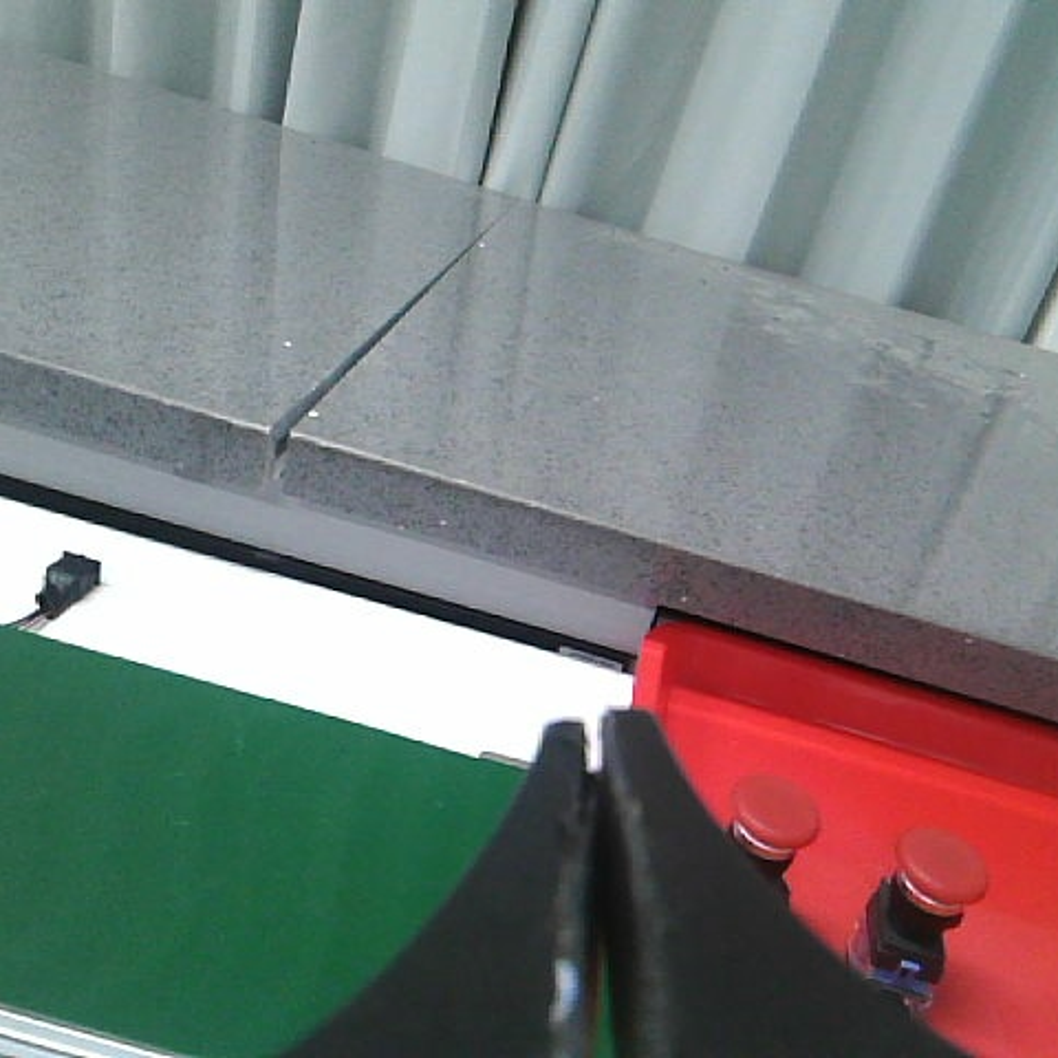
Q1. How far should the jaws open to grab the red button near column 776, row 810? Use m. Roughly is fine. Just the number.
A1. 0.04

Q2. What's the camera's distance to the red button near column 776, row 810? Use m. Roughly is fine. Just the number.
A2. 0.45

